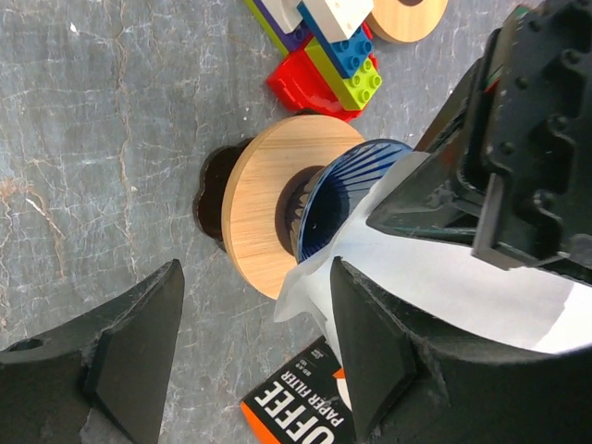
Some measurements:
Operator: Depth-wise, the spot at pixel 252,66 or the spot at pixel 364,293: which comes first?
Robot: The spot at pixel 364,293
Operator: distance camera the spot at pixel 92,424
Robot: 66 mm
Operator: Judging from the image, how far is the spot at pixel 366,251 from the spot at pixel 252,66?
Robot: 203 mm
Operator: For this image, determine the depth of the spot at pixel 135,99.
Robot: 262 mm
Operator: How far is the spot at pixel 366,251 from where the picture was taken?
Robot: 170 mm
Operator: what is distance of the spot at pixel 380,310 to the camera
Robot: 97 mm
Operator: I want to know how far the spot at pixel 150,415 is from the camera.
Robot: 101 mm
